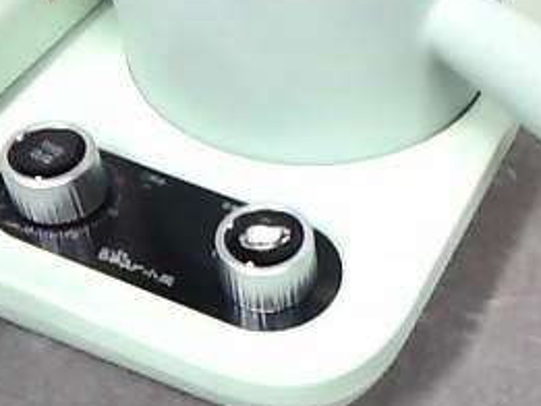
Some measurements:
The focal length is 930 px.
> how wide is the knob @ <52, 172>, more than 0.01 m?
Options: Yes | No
Yes
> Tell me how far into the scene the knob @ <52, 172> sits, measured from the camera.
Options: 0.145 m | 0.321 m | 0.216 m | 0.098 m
0.321 m
